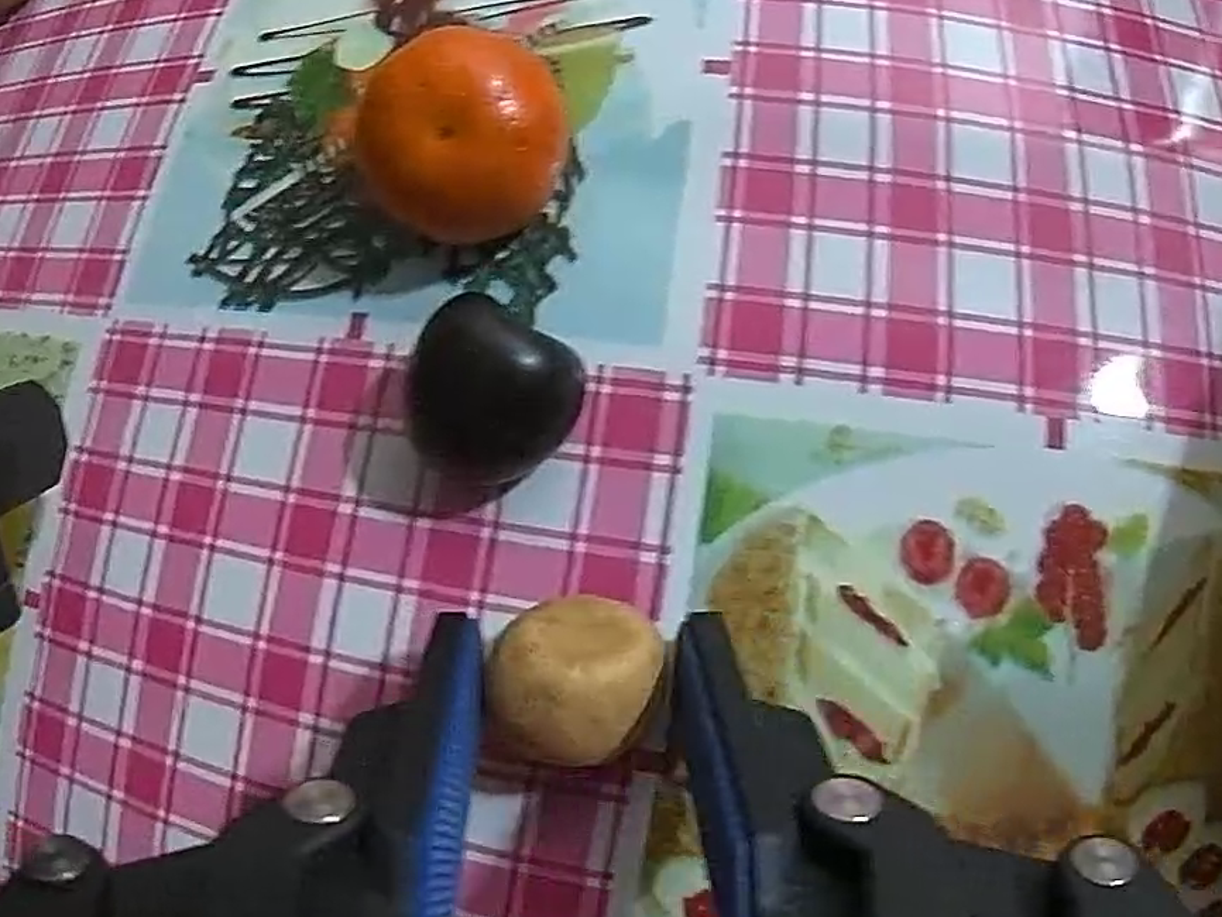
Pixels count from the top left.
I need the width of the small tan fruit seen at column 576, row 666. Use a full sentence.
The small tan fruit seen at column 576, row 666 is roughly 0.9 in across.
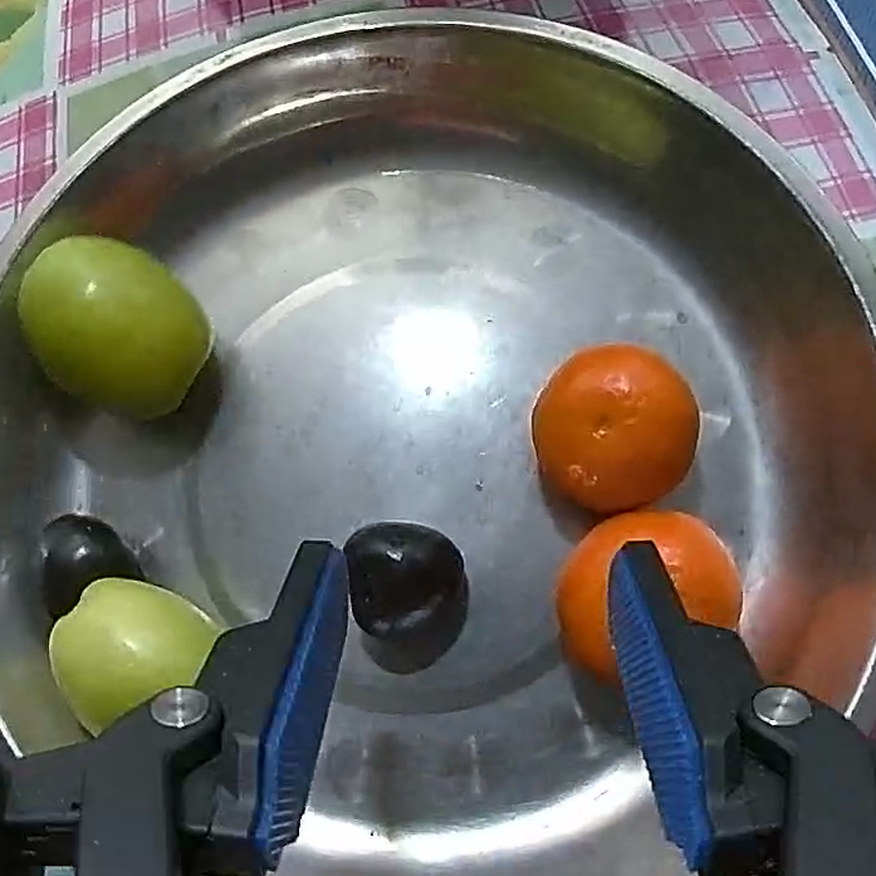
I need the width of the orange seen at column 617, row 416. Use a full sentence.
The orange seen at column 617, row 416 is roughly 1.4 in across.
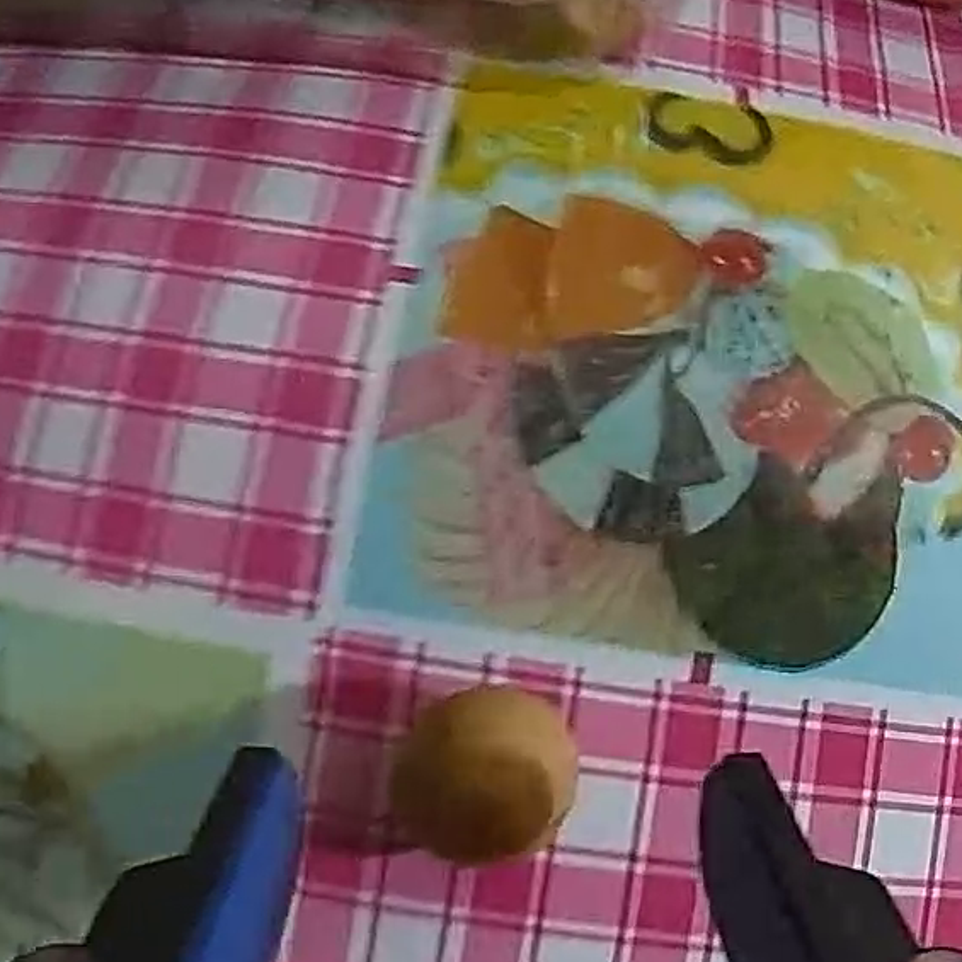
I need the width of the small round brownish-yellow fruit seen at column 486, row 770. Use a full sentence.
The small round brownish-yellow fruit seen at column 486, row 770 is roughly 1.0 in across.
